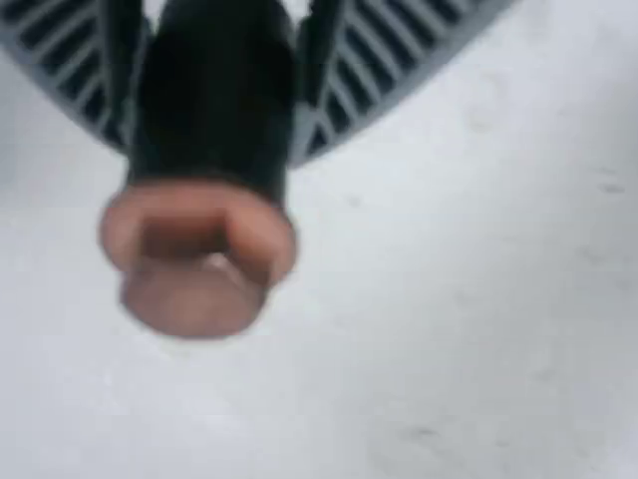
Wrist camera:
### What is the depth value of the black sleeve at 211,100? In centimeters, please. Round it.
10

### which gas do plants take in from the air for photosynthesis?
carbon dioxide

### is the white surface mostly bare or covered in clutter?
mostly bare

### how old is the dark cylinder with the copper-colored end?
i can't tell its age from a photo.

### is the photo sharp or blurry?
it's pretty blurry, with soft edges all over.

